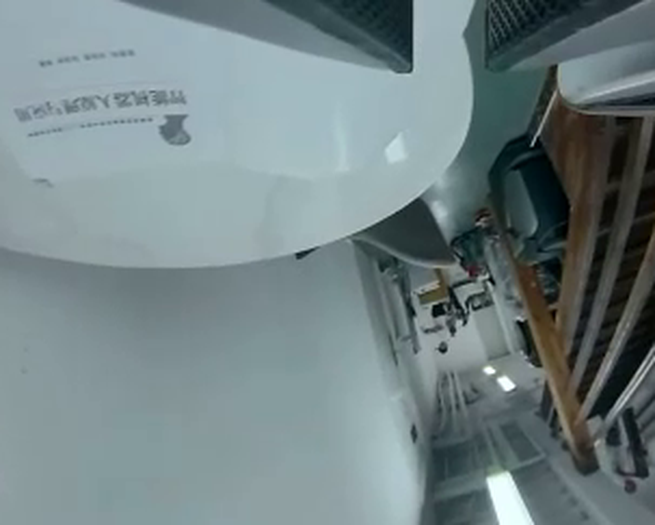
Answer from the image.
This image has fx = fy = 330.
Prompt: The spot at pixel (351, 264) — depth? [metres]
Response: 2.69

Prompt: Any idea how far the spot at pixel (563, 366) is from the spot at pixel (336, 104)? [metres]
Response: 2.78

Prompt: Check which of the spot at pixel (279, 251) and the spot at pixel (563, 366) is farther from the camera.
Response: spot at pixel (563, 366)

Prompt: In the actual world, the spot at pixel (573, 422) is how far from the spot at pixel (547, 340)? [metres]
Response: 0.72

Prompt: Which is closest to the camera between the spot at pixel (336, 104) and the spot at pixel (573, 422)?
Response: spot at pixel (336, 104)

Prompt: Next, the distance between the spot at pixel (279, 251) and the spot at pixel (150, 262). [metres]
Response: 0.21

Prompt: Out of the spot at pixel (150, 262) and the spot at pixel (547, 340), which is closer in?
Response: spot at pixel (150, 262)

